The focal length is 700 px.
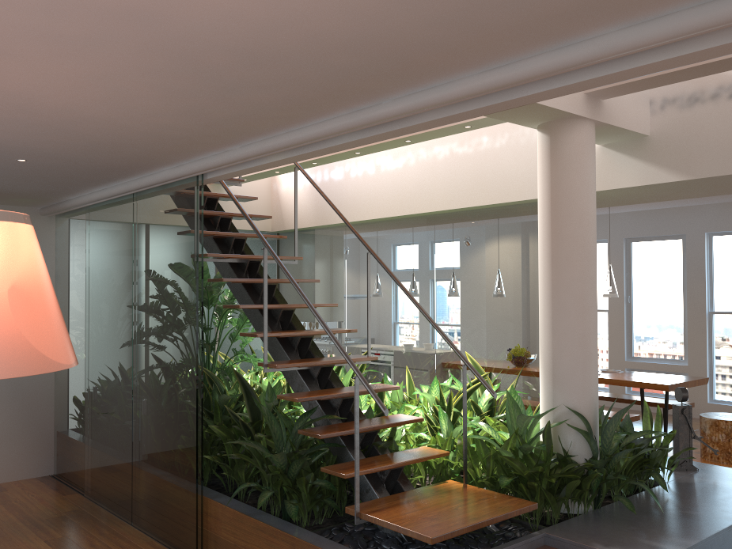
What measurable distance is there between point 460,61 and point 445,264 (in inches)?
146

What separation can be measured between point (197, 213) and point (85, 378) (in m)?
2.15

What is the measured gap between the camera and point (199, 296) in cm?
417

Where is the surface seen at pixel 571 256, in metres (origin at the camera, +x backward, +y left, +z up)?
(-4.00, -1.16, 0.10)

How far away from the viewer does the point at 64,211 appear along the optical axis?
5.79 meters

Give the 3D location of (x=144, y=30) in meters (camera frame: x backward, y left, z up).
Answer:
(-2.02, 0.64, 0.71)

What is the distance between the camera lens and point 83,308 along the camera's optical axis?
5619mm

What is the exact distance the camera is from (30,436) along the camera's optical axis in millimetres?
5997

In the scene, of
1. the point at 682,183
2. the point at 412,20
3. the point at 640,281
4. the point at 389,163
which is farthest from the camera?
the point at 640,281

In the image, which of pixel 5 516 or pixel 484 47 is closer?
pixel 484 47

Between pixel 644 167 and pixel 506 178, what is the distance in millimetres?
1078

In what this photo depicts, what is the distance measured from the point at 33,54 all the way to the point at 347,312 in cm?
491

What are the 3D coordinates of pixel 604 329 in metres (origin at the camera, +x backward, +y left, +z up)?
(-9.96, -3.37, -0.78)

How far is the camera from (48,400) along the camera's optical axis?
20.0 feet

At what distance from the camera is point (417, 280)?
6210 millimetres

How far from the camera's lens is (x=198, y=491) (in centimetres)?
414

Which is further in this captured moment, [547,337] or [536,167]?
[536,167]

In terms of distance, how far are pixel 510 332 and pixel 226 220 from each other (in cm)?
233

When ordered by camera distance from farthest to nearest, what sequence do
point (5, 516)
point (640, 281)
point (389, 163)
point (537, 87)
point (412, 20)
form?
point (640, 281) → point (389, 163) → point (5, 516) → point (537, 87) → point (412, 20)

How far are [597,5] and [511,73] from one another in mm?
449

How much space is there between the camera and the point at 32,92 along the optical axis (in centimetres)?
263

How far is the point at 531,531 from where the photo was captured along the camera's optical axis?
3708 millimetres

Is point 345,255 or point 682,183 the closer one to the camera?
point 682,183
